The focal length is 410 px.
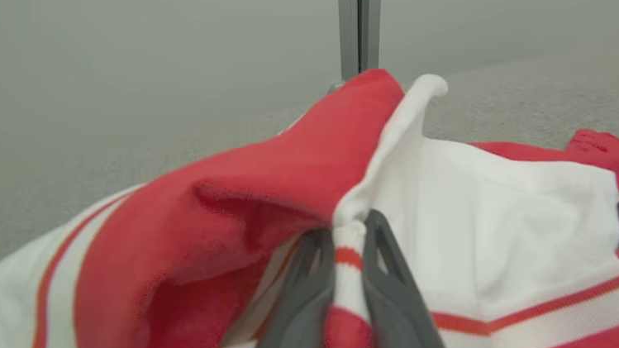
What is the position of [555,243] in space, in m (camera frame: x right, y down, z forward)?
(0.091, 0.026, 0.139)

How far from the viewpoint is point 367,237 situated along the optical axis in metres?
0.089

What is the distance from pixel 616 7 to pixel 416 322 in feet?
2.910

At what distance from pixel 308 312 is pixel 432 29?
25.32 inches

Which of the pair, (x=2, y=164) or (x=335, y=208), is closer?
(x=335, y=208)

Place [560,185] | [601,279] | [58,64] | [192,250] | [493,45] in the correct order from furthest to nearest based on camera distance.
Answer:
[493,45]
[58,64]
[560,185]
[601,279]
[192,250]

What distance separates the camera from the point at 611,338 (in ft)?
0.392

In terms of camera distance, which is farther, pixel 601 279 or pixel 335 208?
pixel 601 279

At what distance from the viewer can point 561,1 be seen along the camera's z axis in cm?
65.3

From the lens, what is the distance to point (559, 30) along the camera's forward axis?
26.99 inches

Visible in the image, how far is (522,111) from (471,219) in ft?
0.571

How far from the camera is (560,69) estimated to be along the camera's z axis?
34.1cm

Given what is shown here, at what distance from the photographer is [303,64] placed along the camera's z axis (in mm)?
608

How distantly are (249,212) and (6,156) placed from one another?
0.616 metres

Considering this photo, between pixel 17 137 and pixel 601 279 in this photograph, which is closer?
pixel 601 279

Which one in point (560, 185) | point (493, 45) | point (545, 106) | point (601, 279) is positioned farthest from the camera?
point (493, 45)

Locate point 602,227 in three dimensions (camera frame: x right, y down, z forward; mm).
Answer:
(111, 20, 140)

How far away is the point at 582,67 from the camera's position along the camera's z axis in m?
0.340

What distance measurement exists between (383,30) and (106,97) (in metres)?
0.397

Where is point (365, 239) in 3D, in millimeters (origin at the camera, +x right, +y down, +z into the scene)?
(13, 15, 89)

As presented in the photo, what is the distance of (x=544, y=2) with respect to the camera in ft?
2.118

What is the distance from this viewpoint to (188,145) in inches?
11.55
